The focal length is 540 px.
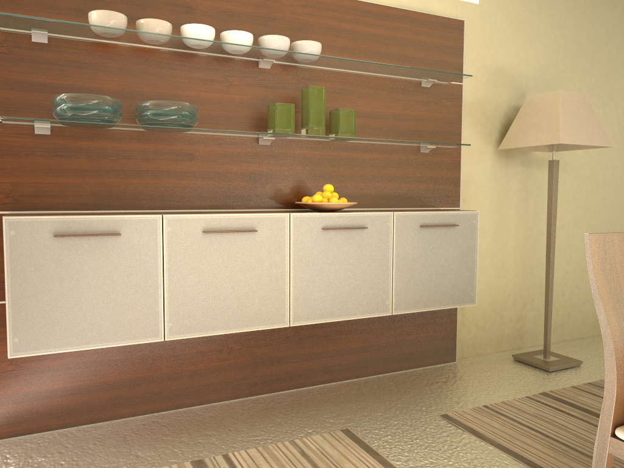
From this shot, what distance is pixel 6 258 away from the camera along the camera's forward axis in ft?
6.99

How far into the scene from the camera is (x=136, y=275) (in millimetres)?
2355

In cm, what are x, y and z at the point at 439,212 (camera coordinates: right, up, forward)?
(73, 12, 307)

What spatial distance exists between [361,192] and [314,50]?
87cm

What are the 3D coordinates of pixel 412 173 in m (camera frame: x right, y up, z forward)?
(0.63, 0.38, 3.39)

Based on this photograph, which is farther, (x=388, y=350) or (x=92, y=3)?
(x=388, y=350)

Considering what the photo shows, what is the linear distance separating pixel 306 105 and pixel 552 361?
2.34m

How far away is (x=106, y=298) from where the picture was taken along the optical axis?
90.8 inches

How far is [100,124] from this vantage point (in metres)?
2.34

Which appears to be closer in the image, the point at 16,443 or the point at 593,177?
the point at 16,443

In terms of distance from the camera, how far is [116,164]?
2611 mm

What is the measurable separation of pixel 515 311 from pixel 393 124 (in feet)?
5.55

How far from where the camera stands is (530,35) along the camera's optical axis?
12.5ft

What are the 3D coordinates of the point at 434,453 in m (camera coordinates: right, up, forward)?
(0.54, -0.96, 2.37)

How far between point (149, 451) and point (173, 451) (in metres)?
0.11

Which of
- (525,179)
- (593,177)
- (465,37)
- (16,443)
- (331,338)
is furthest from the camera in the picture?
(593,177)

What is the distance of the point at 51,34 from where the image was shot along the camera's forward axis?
2.41 meters

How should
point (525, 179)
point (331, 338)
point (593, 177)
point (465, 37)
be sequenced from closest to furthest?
point (331, 338) < point (465, 37) < point (525, 179) < point (593, 177)

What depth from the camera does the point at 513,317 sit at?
392cm

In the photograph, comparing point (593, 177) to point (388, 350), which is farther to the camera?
point (593, 177)

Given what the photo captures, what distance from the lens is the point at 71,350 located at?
226 centimetres

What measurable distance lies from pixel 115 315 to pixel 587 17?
3920 millimetres

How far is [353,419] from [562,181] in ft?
8.27
